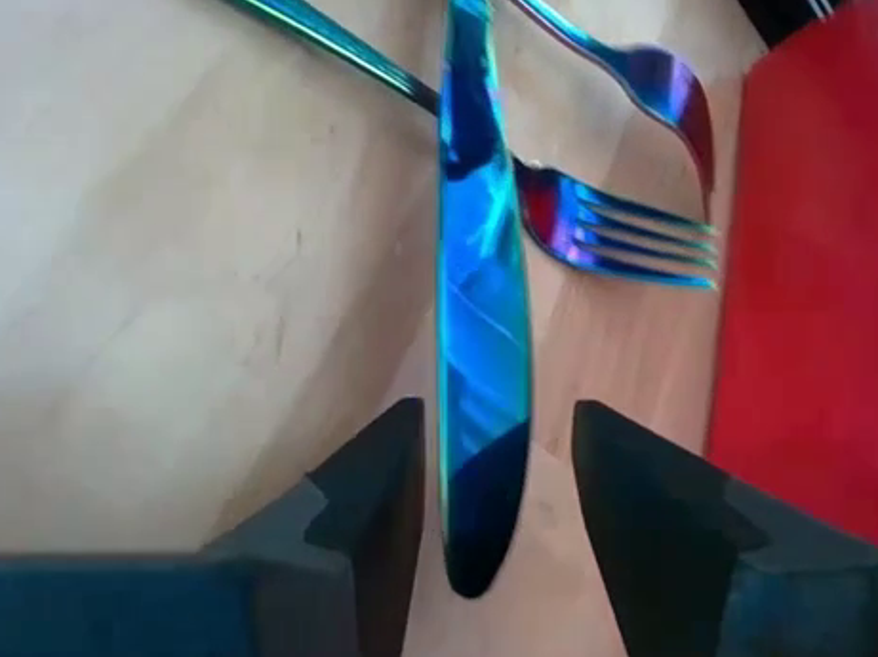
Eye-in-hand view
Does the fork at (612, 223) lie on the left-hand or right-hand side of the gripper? Right
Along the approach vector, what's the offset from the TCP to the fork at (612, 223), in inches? Around 1.6 in
